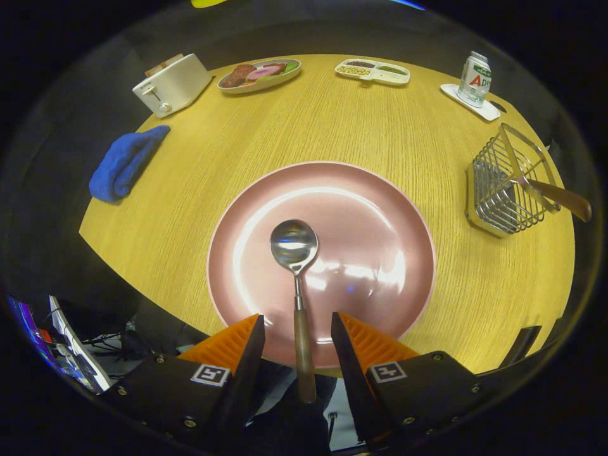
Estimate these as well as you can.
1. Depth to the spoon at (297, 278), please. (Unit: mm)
160 millimetres
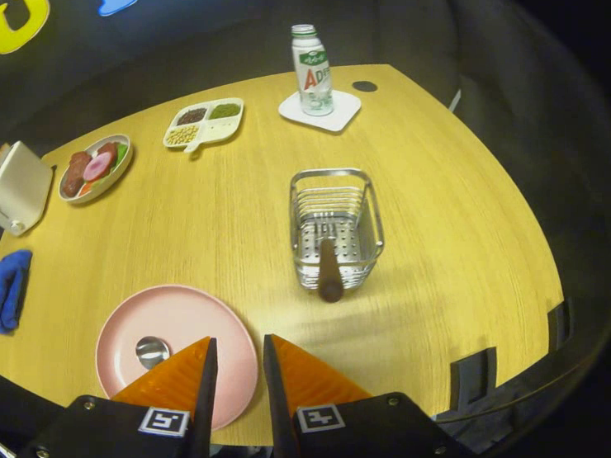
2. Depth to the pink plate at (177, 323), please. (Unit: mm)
242 millimetres
